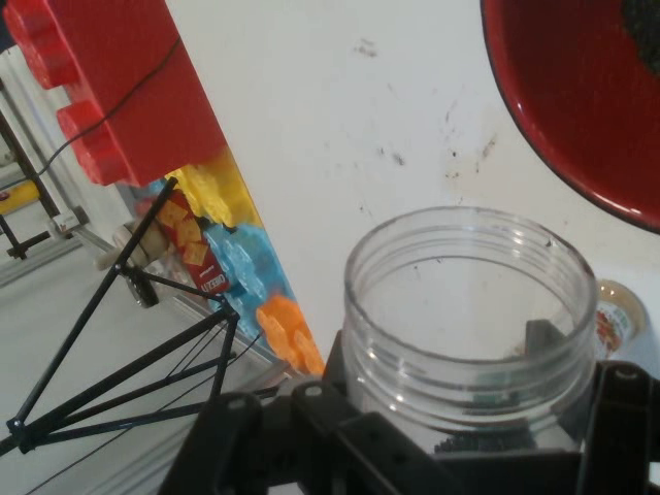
Is the spot at pixel (410,29) nearer the camera than the spot at pixel (48,464), or is it the reverse?
A: the spot at pixel (410,29) B: the spot at pixel (48,464)

A

Give the depth of the spot at pixel (222,308) relative to the camera.
A: 114cm B: 794cm C: 415cm D: 217cm

A

Please tell me the depth of the spot at pixel (372,156) as seen from the camera.
A: 188cm B: 94cm C: 47cm

C

So how far is the spot at pixel (316,21) from the spot at pixel (410,29)?
A: 5cm B: 10cm

B

Need to know the nearer one: the spot at pixel (299,319) or the spot at pixel (316,21).
A: the spot at pixel (299,319) B: the spot at pixel (316,21)

B

Less than 200cm between the lens and the spot at pixel (122,109)?
A: No B: Yes

B

